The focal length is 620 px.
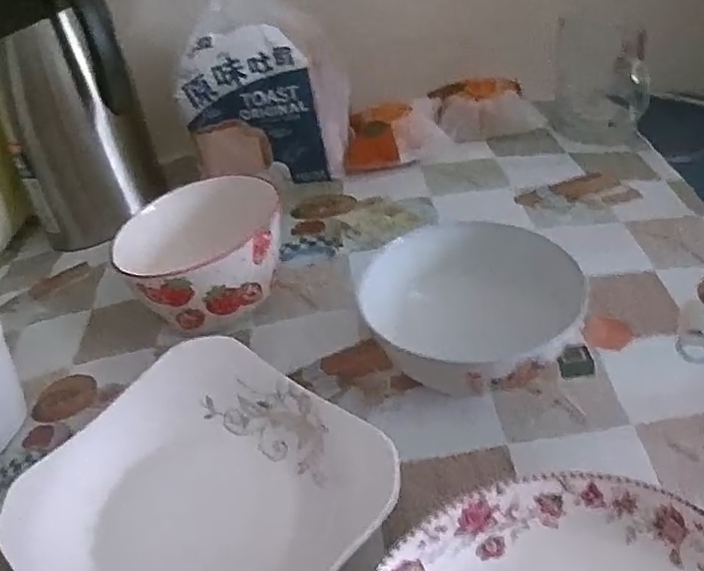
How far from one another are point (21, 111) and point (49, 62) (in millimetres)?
48

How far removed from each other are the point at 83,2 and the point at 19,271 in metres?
0.260

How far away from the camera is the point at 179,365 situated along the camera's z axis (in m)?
0.329

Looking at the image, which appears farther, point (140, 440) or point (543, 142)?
point (543, 142)

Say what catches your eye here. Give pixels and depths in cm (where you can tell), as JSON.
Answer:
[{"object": "strawberry bowl", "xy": [204, 263]}, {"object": "plain white bowl", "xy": [474, 303], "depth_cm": 33.1}, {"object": "white square plate", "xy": [194, 497], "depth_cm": 28.2}]

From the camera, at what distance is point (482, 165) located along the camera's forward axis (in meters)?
0.514

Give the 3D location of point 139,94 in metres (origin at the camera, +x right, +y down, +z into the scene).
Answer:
(-0.227, -0.215, 0.611)

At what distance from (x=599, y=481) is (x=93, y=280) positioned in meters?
0.411

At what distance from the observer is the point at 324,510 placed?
0.255 metres

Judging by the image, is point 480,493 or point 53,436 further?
point 53,436

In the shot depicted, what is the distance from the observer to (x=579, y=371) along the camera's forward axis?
1.033ft

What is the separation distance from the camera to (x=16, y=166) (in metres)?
0.496

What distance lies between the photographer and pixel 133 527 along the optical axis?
0.273 metres

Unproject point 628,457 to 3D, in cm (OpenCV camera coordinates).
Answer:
(13.3, 7.9, 26.5)

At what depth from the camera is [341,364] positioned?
346mm

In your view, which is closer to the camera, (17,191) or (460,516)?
(460,516)

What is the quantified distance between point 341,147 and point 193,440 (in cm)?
29.9

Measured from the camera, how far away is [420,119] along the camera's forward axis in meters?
0.520
